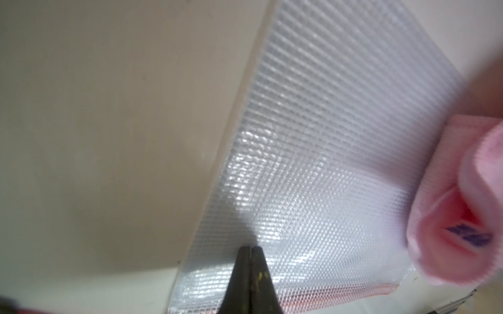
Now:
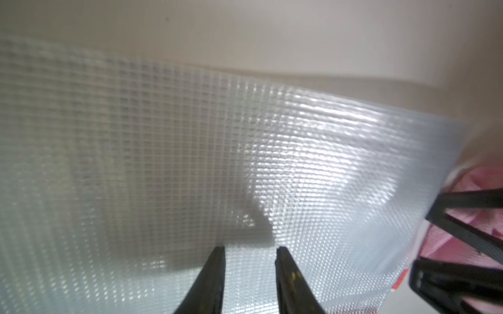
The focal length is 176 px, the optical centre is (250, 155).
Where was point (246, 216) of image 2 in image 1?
moved
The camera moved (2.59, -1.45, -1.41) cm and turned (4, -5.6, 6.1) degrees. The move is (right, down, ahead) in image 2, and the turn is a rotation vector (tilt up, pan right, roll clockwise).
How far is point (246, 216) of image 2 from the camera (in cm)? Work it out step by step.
In image 1: it moved, so can't triangulate
Estimated depth ≈ 9.1 cm
